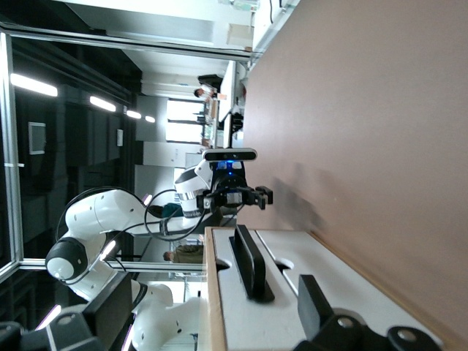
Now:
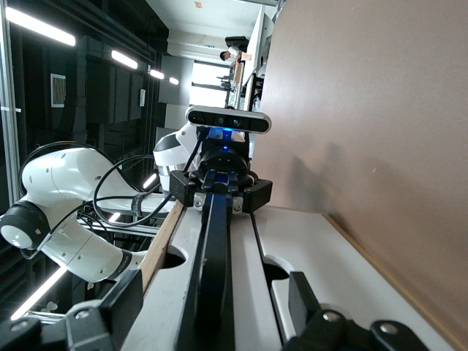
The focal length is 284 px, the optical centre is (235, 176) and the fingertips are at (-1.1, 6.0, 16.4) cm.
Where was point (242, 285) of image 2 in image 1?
[268, 274]
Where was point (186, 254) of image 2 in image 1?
[228, 262]
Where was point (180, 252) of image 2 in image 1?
[223, 262]
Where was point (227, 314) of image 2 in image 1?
[267, 288]
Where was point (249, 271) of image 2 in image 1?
[269, 267]
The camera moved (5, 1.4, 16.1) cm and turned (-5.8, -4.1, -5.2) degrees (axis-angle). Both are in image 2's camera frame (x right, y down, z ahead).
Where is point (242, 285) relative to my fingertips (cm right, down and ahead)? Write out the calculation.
Match in image 1: (268, 274)
Lens distortion: small
With the camera's turn undone = (268, 274) rotated by (5.8, 4.1, 5.2) degrees = (280, 247)
Shift in x = 280 - 242 = 38 px
Pixels from centre = 280 - 235 = 45 px
Depth = (focal length * move right - pixels from centre * move ahead) / shift = (284 * 5 - 45 * 16.1) / 38 = (1420 - 724.5) / 38 = 695.5 / 38 = 18.3 cm
Right of the camera = (x - centre x) * depth / focal length = (242 - 235) * 18.3 / 284 = 0.5 cm
Down from the camera = (y - centre y) * depth / focal length = (285 - 176) * 18.3 / 284 = 7.0 cm
From the fingertips = (right, down, depth) - fingertips = (0.5, 7.0, 18.3) - (-1.1, 6.0, 16.4) = (1.6, 1.0, 1.9) cm
Between the fingers? no
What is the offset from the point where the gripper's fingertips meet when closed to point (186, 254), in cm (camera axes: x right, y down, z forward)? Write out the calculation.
Match in image 1: (228, 262)
Lens distortion: small
With the camera's turn undone = (228, 262) rotated by (5.8, 4.1, 5.2) degrees = (242, 231)
Shift in x = 242 - 186 = 56 px
Pixels from centre = 242 - 235 = 7 px
Depth = (focal length * move right - pixels from centre * move ahead) / shift = (284 * 5 - 7 * 16.1) / 56 = (1420 - 112.7) / 56 = 1307.3 / 56 = 23.3 cm
Right of the camera = (x - centre x) * depth / focal length = (186 - 235) * 23.3 / 284 = -4.0 cm
Down from the camera = (y - centre y) * depth / focal length = (254 - 176) * 23.3 / 284 = 6.4 cm
From the fingertips = (right, down, depth) - fingertips = (-4.0, 6.4, 23.3) - (-1.1, 6.0, 16.4) = (-2.9, 0.4, 6.9) cm
Between the fingers? no
